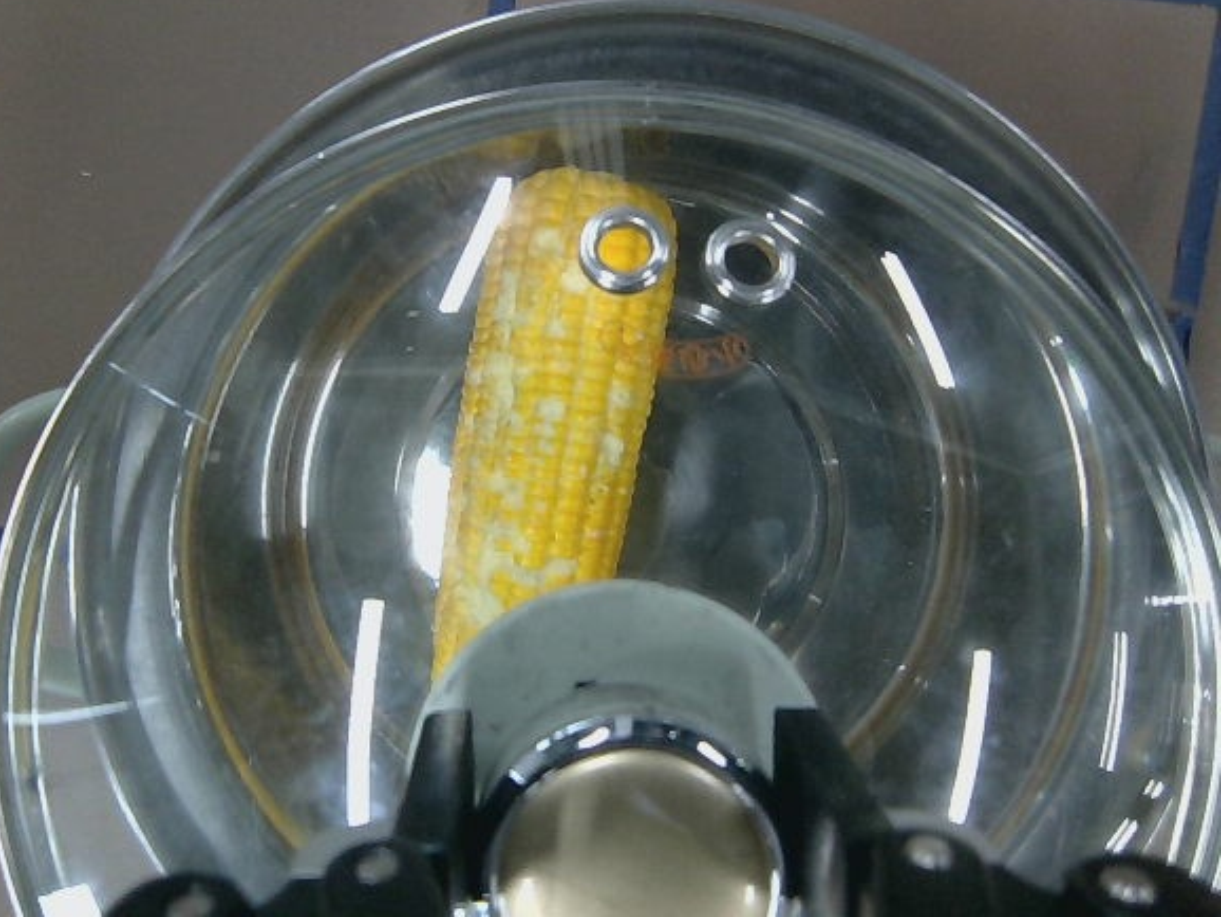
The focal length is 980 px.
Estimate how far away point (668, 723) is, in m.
0.136
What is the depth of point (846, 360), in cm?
25.4
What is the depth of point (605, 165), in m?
0.223
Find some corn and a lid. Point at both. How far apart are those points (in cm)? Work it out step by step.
Corn: at (560, 372), depth ≈ 23.4 cm
Lid: at (913, 457), depth ≈ 25.7 cm
Difference in the image plane ≈ 9.5 cm
Depth difference = 25.7 - 23.4 = 2.3 cm
Distance = √(difference in the image plane² + depth difference²) = √(9.5² + 2.3²) = 9.8 cm
